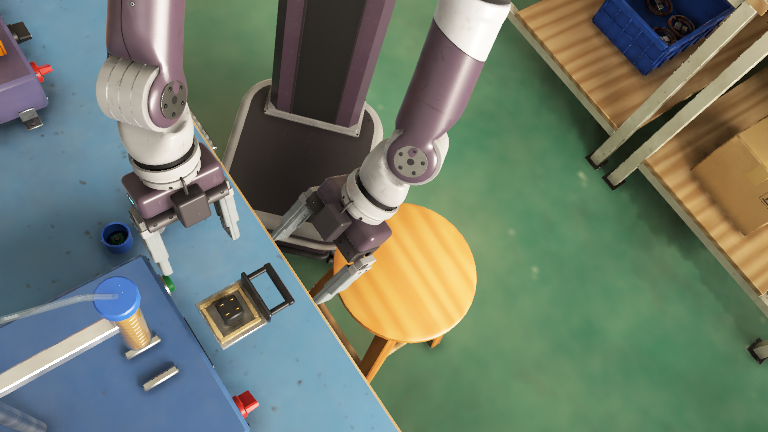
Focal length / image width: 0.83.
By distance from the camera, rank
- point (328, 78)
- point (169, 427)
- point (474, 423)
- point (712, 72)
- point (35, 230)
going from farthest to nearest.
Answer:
1. point (712, 72)
2. point (474, 423)
3. point (328, 78)
4. point (35, 230)
5. point (169, 427)

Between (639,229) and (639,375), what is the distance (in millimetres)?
494

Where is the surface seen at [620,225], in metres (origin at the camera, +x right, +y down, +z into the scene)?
(0.786, 0.032, 2.126)

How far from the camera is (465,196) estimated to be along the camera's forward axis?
80.62 inches

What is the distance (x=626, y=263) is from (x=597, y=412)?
0.502 meters

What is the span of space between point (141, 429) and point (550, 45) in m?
1.814

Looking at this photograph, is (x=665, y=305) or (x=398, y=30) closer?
(x=665, y=305)

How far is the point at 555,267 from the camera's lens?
2.007 metres

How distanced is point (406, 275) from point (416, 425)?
1.804ft

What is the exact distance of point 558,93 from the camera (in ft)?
7.586

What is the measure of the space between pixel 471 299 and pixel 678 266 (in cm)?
105.7

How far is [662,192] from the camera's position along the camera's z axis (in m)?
2.031

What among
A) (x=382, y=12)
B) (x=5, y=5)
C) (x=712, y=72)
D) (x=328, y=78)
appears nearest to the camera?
(x=5, y=5)

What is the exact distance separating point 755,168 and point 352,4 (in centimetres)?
127.5

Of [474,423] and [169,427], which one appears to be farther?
[474,423]

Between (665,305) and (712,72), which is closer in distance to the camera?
(665,305)

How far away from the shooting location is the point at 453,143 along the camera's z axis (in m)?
2.124

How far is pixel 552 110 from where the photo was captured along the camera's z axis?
227.3cm

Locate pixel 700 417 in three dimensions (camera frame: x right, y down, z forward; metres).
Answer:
(0.938, 0.597, 1.896)

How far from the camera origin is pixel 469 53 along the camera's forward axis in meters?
0.621

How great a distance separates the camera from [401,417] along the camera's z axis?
171.5cm

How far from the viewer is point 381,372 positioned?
175.5 centimetres

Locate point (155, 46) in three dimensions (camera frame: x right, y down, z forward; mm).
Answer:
(-199, -147, 557)
